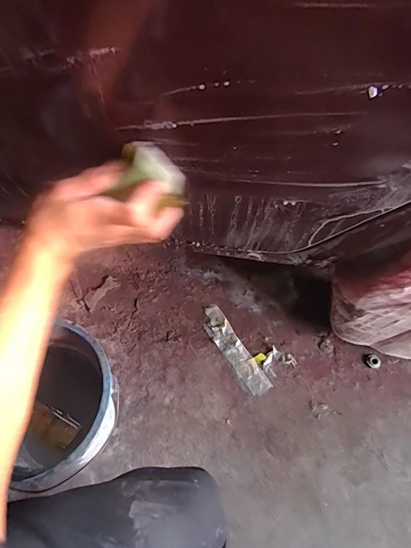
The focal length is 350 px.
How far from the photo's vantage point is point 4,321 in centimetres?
36.1

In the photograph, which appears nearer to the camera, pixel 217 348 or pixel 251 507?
pixel 251 507

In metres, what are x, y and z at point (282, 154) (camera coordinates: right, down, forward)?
(0.077, -0.117, 0.370)

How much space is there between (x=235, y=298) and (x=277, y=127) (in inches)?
23.79

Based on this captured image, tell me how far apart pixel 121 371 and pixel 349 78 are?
0.703 metres

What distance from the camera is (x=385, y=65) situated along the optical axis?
0.917 ft

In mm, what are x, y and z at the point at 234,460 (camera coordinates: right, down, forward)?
(62, 398, 693)

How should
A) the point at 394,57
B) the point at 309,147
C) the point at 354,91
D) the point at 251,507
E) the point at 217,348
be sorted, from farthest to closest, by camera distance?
the point at 217,348 > the point at 251,507 > the point at 309,147 > the point at 354,91 > the point at 394,57

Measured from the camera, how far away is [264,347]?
849 mm

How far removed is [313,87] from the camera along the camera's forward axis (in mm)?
305

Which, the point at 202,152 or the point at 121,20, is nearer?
the point at 202,152

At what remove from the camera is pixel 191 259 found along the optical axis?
0.970m

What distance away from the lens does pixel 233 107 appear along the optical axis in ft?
1.097

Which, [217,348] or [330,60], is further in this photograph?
[217,348]

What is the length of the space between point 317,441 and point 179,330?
1.331 ft

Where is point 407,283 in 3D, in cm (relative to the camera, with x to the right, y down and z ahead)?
(31.4, 1.8, 54.7)

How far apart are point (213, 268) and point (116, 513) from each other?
0.660m

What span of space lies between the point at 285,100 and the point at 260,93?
2.2cm

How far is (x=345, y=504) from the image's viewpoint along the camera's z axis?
65.2 cm

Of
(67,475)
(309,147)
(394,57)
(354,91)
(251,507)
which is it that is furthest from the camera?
(251,507)

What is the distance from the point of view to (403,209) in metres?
0.390

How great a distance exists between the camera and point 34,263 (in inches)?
15.21

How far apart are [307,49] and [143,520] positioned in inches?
18.87
